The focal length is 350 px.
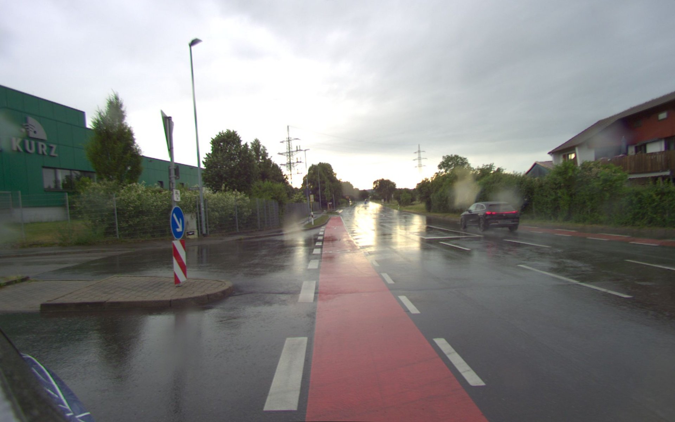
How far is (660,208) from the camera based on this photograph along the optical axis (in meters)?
15.7

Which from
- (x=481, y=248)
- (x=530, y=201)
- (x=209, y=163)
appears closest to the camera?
(x=481, y=248)

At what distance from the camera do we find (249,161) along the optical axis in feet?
88.2

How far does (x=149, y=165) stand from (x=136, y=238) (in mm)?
25810

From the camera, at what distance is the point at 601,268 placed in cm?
1810

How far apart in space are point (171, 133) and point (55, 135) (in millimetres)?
23460

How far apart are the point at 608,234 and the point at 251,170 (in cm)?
2260

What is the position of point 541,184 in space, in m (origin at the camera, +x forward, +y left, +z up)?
(23.70, -14.13, 1.67)

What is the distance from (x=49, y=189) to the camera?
2512cm

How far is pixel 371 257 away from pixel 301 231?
42.8 ft

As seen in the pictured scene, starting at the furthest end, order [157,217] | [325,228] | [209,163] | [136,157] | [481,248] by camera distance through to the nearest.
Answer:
[325,228] → [209,163] → [136,157] → [157,217] → [481,248]

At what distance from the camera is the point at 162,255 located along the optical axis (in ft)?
59.8

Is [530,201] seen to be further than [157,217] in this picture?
Yes

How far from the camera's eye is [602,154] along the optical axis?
111 ft

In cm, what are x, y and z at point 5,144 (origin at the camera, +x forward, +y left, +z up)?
(2012, 1874, 366)

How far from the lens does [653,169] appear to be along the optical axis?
23.7 m

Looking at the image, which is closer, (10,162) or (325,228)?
(10,162)

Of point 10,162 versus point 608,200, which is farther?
point 10,162

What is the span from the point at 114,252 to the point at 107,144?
753 cm

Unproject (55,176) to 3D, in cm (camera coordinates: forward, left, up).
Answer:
(2339, 1846, 218)

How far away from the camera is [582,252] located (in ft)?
64.7

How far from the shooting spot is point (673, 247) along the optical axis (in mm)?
15297

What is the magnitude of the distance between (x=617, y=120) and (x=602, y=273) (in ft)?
55.9
